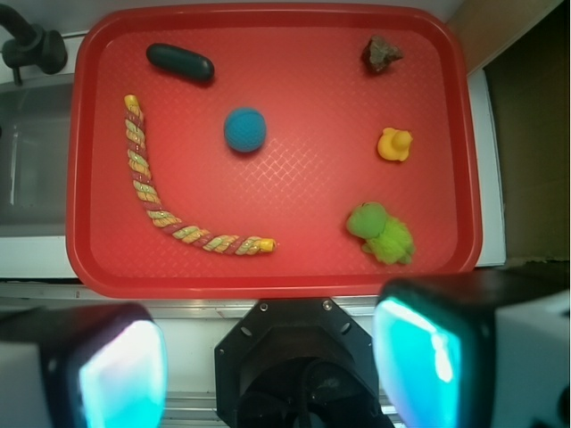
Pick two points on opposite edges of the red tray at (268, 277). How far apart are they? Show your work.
True size ~ 37.8 cm
Edge pixels: (70, 151), (474, 151)
Size in pixels = 474 - 70 = 404 px
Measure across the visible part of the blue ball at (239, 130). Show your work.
True size ~ 3.7 cm
Edge pixels: (224, 130), (266, 130)
Size in pixels = 266 - 224 = 42 px
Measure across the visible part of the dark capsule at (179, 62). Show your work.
True size ~ 2.4 cm
Edge pixels: (176, 74), (184, 49)
Size in pixels = sqrt((184 - 176)**2 + (74 - 49)**2) = 26 px
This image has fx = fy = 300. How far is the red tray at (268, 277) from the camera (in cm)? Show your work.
Distance from the camera = focal length * true size / size in pixels = 300 * 37.8 / 404 = 28.1 cm
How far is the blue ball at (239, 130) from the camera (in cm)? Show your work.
Distance from the camera = focal length * true size / size in pixels = 300 * 3.7 / 42 = 26.4 cm
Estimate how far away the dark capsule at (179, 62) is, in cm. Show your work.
Distance from the camera = focal length * true size / size in pixels = 300 * 2.4 / 26 = 27.7 cm
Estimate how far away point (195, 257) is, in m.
0.267
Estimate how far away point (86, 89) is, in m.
0.268
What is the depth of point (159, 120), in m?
0.275
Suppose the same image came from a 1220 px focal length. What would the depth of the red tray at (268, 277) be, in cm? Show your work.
Distance from the camera = focal length * true size / size in pixels = 1220 * 37.8 / 404 = 114.1 cm
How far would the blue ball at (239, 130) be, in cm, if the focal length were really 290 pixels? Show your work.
Distance from the camera = focal length * true size / size in pixels = 290 * 3.7 / 42 = 25.5 cm
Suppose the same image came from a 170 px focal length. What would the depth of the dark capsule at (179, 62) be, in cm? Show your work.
Distance from the camera = focal length * true size / size in pixels = 170 * 2.4 / 26 = 15.7 cm
